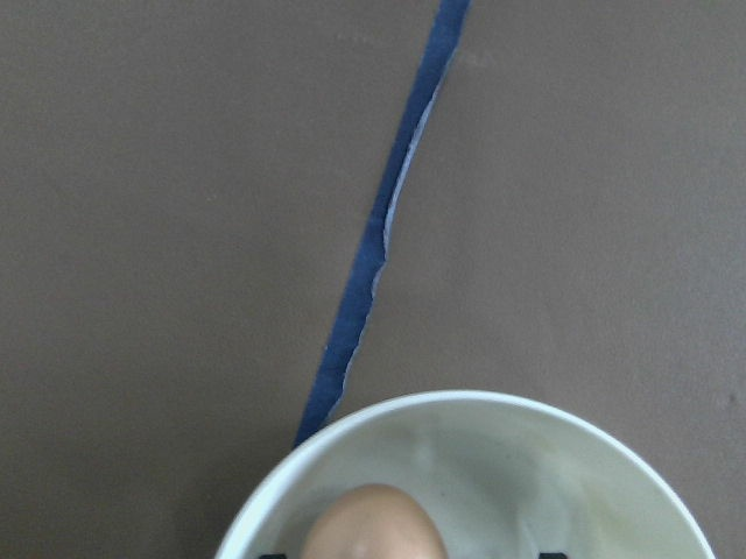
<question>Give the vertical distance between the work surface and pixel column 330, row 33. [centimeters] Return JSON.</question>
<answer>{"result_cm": 0.0}</answer>
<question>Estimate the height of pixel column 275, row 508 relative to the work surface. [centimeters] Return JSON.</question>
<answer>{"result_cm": 1.6}</answer>
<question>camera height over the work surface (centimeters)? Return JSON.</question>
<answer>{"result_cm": 17.3}</answer>
